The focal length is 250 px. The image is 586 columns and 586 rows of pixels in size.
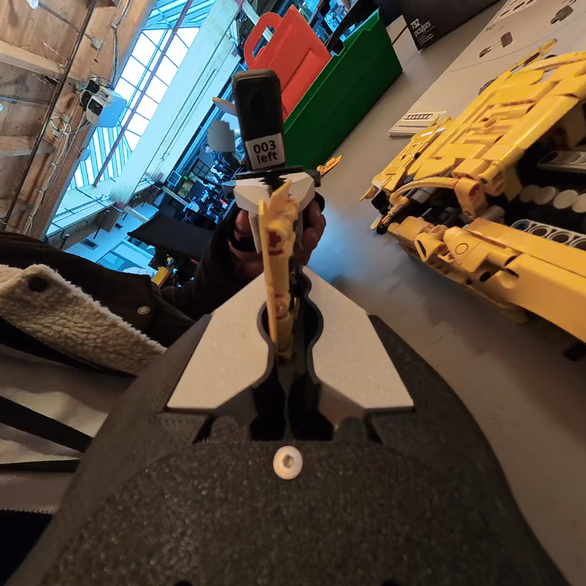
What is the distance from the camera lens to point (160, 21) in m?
4.538

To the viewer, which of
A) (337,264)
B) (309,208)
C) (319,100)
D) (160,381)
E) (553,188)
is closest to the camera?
(160,381)

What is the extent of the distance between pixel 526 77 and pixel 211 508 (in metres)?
0.211

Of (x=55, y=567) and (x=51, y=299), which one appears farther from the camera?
(x=51, y=299)

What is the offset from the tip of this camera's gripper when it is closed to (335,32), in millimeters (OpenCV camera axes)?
(150, -903, 714)

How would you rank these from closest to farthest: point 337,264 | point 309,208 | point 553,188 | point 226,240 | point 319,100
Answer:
point 553,188 < point 309,208 < point 337,264 < point 226,240 < point 319,100

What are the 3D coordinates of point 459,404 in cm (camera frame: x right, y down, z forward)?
(4.4, 2.9, 6.4)

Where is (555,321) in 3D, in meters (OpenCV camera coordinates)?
(0.094, 0.010, 0.088)

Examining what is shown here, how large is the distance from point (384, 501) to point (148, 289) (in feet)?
1.224

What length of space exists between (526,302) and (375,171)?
0.987ft

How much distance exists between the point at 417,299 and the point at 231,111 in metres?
1.435

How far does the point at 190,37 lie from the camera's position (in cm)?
498.2

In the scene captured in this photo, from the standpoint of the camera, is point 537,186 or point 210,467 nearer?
point 210,467

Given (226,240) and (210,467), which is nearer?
(210,467)

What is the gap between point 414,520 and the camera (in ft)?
0.138

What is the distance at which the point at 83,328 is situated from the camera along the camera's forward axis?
248mm

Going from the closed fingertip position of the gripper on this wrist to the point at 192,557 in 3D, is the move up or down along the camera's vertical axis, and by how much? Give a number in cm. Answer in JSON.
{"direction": "down", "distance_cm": 5.7}

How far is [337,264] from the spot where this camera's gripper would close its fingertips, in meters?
0.147

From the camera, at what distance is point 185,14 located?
4.661 metres

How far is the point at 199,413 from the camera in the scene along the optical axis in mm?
63

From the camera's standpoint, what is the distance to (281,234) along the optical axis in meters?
0.079

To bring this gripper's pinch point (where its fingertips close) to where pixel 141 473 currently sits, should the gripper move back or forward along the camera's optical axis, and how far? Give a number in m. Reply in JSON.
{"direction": "back", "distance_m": 0.104}

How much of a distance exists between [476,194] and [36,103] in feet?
18.722

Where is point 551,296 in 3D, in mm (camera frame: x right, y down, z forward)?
(93, 1, 88)

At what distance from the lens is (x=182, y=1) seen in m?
4.552

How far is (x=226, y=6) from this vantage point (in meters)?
4.850

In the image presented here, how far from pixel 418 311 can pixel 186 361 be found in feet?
0.520
